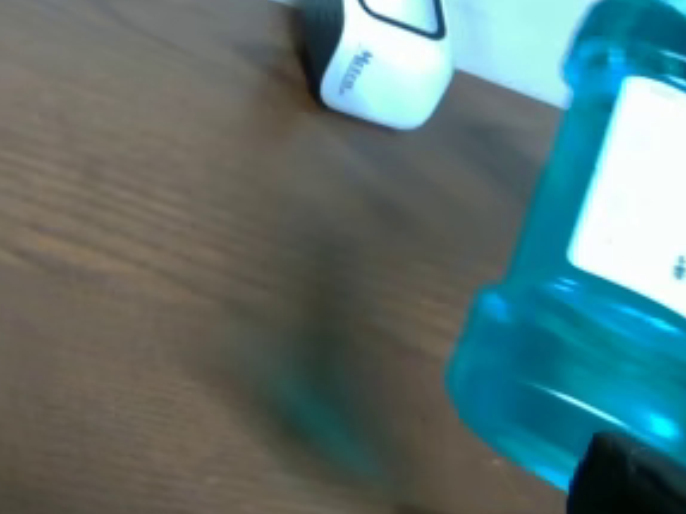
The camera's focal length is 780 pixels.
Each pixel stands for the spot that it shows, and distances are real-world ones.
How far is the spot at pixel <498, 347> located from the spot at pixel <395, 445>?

0.173 metres

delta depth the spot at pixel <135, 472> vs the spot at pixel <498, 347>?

0.085 metres

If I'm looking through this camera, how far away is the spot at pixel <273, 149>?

0.457 metres

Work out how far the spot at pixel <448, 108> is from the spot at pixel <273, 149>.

0.220 metres

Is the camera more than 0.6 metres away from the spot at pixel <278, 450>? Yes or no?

No

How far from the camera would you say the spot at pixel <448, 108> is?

0.632 metres

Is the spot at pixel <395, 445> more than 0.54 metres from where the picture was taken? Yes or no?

No

